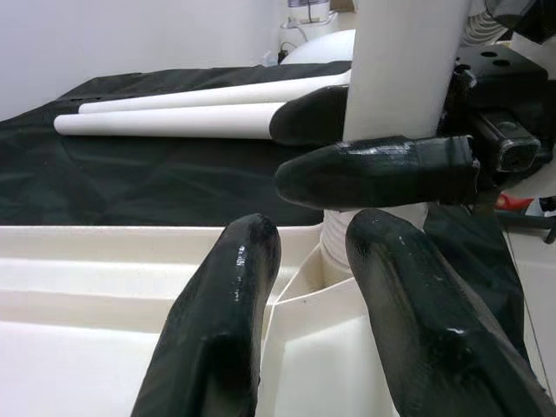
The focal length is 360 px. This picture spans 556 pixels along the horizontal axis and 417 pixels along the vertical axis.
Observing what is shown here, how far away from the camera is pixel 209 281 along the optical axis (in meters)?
0.065

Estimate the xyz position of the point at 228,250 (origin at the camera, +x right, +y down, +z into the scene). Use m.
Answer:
(-0.011, 0.009, 0.073)

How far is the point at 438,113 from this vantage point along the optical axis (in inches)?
5.26

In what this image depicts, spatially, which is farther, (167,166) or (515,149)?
(167,166)

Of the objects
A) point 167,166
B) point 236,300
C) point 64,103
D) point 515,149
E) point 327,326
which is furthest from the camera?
point 64,103

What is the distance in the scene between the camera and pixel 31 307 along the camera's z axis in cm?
21.2

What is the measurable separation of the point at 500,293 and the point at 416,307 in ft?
0.503

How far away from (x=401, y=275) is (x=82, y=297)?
20.2 centimetres

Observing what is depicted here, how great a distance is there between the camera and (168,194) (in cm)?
30.3

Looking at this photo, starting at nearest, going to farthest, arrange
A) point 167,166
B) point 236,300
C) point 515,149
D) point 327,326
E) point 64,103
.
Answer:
point 236,300 < point 515,149 < point 327,326 < point 167,166 < point 64,103

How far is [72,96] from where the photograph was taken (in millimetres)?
557

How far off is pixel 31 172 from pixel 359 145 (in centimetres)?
37.5

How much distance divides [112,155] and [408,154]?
34.3cm

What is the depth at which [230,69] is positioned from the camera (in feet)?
1.954

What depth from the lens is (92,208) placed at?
11.71 inches

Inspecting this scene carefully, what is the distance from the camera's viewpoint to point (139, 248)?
0.727ft

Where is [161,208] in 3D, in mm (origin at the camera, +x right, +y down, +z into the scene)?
(-97, 0, 286)

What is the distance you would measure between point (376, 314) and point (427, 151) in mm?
71

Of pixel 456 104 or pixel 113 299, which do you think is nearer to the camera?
pixel 456 104

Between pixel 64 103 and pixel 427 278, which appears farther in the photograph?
pixel 64 103

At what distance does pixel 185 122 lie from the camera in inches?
14.41

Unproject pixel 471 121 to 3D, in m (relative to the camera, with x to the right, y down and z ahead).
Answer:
(0.071, -0.033, 0.130)
